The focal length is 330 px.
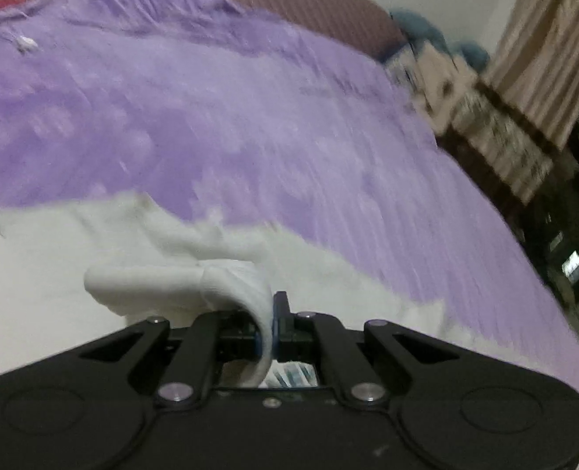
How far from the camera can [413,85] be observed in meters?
1.59

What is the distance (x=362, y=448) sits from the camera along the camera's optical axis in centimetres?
4.8

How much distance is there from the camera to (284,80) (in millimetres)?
999

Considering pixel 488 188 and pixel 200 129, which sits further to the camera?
pixel 488 188

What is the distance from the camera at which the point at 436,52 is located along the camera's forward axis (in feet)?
5.22

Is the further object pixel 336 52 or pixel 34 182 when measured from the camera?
pixel 336 52

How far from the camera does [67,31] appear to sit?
0.65m

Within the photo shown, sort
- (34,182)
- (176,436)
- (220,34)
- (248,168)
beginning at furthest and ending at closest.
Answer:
(220,34), (248,168), (34,182), (176,436)

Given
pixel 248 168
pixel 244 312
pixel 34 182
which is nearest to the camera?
pixel 244 312

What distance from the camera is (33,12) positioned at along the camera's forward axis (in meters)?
0.63

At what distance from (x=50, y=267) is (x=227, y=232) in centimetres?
19.9

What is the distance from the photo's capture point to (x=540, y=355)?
497 millimetres

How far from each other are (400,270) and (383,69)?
1.23 m

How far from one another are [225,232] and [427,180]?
0.70 m

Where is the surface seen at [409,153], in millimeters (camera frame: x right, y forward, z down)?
(384, 990, -258)

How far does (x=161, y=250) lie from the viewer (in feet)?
1.03

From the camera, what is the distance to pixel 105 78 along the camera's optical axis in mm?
527

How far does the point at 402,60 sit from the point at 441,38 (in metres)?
0.52

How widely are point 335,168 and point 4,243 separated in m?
0.56

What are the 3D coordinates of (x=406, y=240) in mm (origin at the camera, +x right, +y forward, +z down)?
(204, 552, 10)

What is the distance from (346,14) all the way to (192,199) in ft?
5.19

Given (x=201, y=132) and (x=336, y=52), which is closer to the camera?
(x=201, y=132)

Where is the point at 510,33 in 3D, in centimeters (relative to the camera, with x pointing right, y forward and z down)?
(130.0, 131.3, -113.4)
